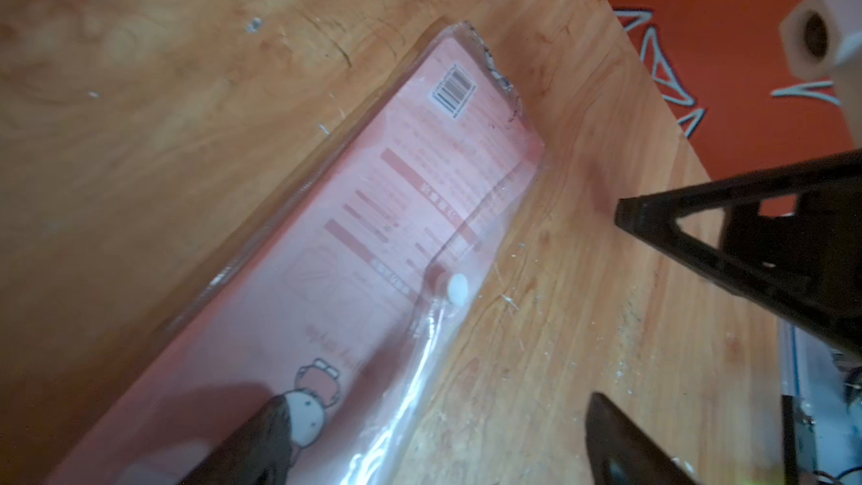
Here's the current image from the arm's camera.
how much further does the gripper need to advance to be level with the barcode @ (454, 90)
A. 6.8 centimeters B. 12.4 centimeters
B
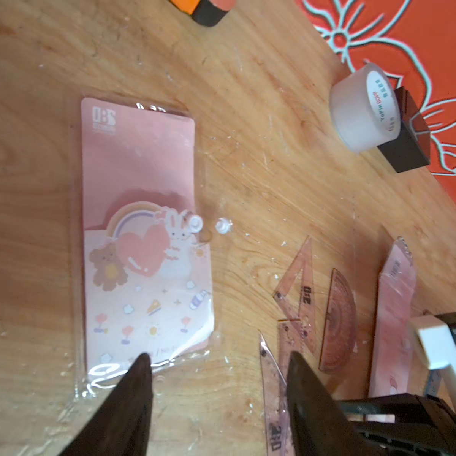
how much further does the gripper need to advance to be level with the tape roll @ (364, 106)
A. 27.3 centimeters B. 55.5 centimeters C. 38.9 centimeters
A
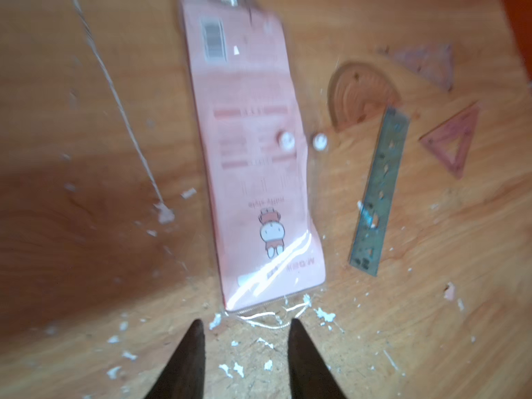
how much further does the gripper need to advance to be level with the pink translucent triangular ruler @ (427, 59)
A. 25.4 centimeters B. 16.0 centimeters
A
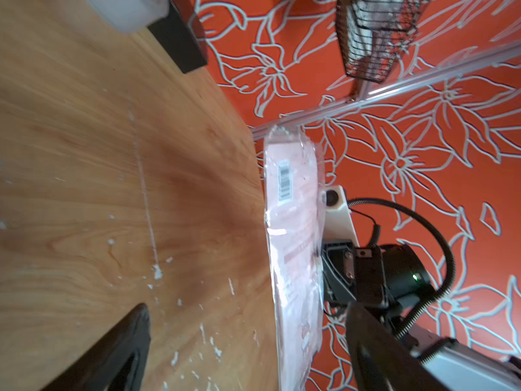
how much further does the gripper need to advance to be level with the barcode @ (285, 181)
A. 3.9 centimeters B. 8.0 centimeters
B
